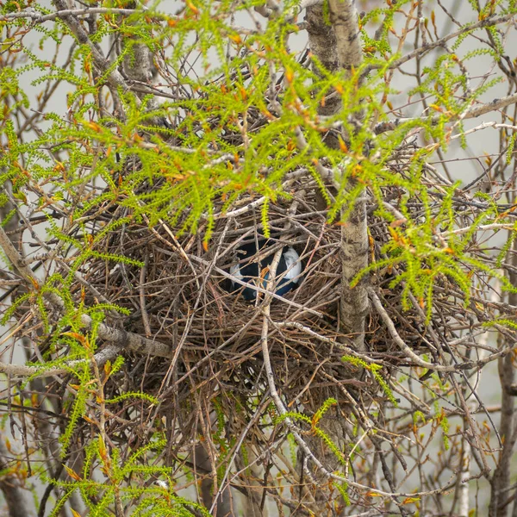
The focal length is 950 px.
<question>camera to the bird in nest distance pls
[A] 1.33 metres
[B] 0.72 metres</question>
<answer>A</answer>
<question>camera to the nest made of sticks distance pls
[A] 2.88 metres
[B] 1.90 metres
[C] 0.84 metres
[D] 1.26 metres</question>
<answer>D</answer>
<question>camera to point 200,356 distance pls
[A] 2.59 metres
[B] 1.31 metres
[C] 0.66 metres</question>
<answer>B</answer>
<question>camera to point 194,375 distance pls
[A] 0.75 metres
[B] 0.43 metres
[C] 1.30 metres</question>
<answer>C</answer>
